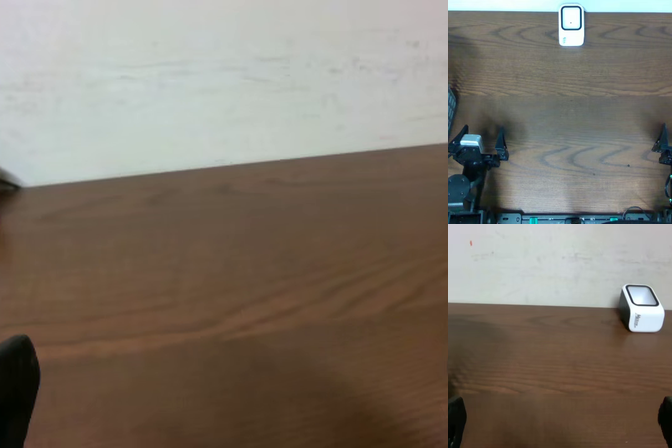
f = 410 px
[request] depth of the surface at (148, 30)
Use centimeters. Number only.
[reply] 51.6
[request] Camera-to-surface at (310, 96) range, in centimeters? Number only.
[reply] 58.9
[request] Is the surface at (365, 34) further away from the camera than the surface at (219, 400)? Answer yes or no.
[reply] yes
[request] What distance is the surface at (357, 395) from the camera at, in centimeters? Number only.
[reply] 27.1
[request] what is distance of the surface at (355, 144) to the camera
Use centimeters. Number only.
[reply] 64.0
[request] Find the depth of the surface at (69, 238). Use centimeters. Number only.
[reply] 46.5
